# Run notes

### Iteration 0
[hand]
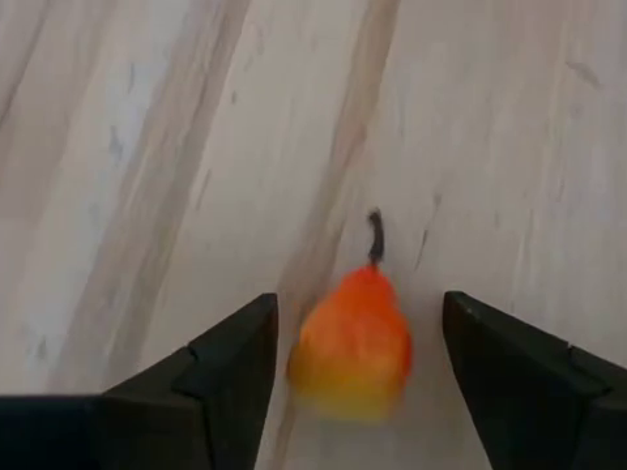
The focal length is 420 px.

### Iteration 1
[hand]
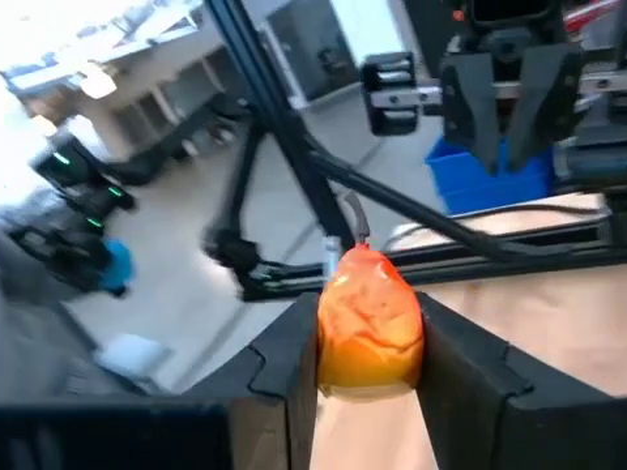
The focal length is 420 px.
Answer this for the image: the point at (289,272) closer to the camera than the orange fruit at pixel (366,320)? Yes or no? No
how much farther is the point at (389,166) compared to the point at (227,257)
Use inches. 108 inches
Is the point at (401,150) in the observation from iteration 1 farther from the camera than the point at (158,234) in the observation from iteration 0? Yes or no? Yes
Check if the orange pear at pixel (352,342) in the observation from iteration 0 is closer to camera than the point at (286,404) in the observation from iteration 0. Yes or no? Yes
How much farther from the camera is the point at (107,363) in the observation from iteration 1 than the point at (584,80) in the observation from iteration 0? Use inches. 34 inches
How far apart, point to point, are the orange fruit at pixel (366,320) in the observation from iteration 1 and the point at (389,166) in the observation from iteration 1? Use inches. 138 inches
